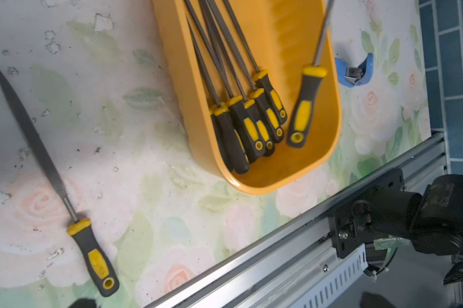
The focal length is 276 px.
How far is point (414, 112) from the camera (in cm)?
53.2
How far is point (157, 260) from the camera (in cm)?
24.7
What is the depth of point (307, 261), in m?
0.360
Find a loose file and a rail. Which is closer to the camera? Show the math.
Loose file: pixel (53, 177), depth ≈ 20.2 cm
Rail: pixel (269, 264), depth ≈ 32.3 cm
Depths: 20.2 < 32.3
Closer to the camera: loose file
